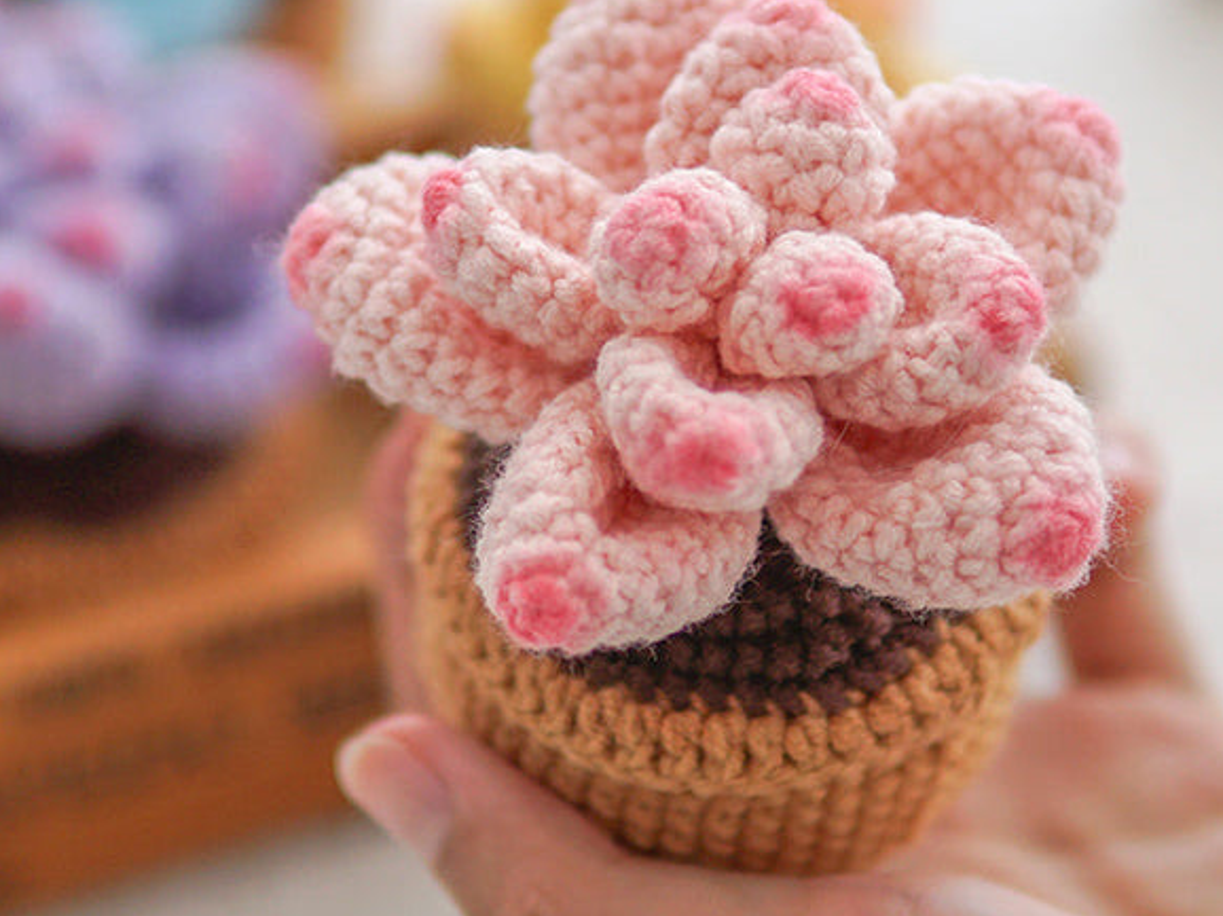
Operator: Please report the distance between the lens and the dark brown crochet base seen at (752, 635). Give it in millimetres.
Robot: 302 mm.
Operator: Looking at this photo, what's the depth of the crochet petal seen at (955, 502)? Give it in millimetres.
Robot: 277 mm.
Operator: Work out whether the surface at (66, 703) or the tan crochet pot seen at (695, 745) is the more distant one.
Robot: The surface at (66, 703).
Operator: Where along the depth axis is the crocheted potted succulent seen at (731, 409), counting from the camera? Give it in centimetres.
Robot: 27 cm.
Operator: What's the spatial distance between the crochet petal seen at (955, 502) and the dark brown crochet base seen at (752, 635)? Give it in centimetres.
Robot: 4 cm.
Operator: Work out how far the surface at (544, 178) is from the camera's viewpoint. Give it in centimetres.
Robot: 29 cm.
